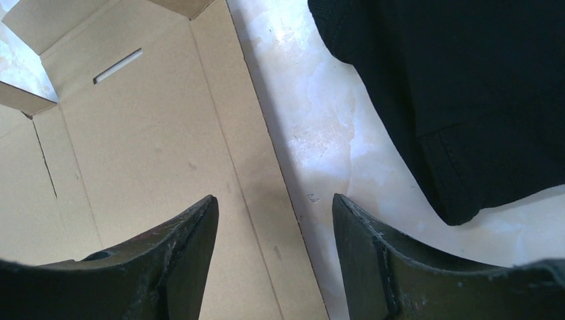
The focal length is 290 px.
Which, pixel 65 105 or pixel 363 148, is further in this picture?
pixel 65 105

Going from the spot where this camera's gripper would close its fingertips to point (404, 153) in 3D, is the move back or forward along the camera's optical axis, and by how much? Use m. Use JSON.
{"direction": "back", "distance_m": 0.020}

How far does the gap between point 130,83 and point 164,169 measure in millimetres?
62

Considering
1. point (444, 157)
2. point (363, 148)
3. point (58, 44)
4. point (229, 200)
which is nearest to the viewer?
point (444, 157)

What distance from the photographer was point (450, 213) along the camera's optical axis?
0.118 metres

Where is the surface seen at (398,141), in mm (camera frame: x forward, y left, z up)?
(129, -52, 9)

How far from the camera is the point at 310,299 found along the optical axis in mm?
159

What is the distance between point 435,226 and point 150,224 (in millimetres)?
173

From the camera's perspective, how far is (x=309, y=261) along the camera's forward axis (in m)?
0.158

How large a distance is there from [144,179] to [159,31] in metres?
0.096

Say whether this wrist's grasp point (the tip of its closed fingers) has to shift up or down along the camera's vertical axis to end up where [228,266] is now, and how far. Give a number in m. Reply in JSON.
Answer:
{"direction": "down", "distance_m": 0.043}

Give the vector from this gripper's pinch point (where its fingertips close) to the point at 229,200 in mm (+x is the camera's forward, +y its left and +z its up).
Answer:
(23, 28, -2)

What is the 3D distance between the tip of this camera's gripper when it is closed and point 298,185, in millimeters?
17

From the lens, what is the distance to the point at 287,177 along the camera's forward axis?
6.28 inches

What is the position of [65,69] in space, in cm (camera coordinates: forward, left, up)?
(21.2, 16.2, 6.9)

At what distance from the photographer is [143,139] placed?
191mm

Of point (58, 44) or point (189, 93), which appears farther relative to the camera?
point (58, 44)

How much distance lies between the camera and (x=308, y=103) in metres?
0.152

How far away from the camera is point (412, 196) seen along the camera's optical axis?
0.454ft

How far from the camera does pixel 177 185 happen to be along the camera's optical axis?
0.184 m

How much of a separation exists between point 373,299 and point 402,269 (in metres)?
0.026

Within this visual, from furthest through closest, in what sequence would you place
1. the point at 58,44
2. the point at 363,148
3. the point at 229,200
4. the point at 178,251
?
the point at 58,44, the point at 229,200, the point at 363,148, the point at 178,251

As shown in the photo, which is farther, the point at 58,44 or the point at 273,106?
the point at 58,44

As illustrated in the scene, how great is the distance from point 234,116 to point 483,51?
4.75 inches

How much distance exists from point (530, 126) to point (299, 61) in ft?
0.340

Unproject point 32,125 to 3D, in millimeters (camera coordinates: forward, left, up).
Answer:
(230, 202, 29)

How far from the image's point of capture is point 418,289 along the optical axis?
0.197 ft
